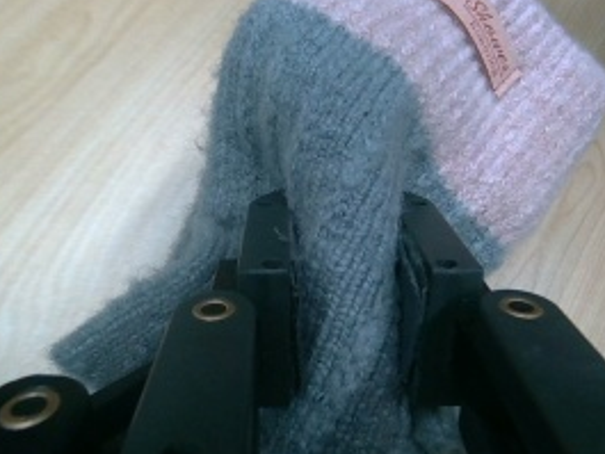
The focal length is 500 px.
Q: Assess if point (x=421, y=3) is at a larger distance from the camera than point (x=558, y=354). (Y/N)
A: Y
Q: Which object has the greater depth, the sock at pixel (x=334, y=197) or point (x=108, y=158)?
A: point (x=108, y=158)
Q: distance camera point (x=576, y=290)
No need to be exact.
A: 0.20 m
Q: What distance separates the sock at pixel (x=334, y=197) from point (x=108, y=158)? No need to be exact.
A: 0.16 m
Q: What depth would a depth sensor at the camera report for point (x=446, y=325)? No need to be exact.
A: 0.08 m
